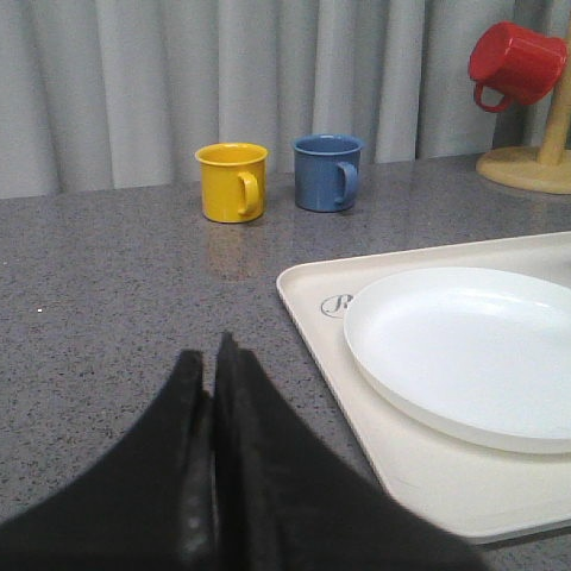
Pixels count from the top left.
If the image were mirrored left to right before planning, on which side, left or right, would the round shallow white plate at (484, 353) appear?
left
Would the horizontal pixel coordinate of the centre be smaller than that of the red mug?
yes
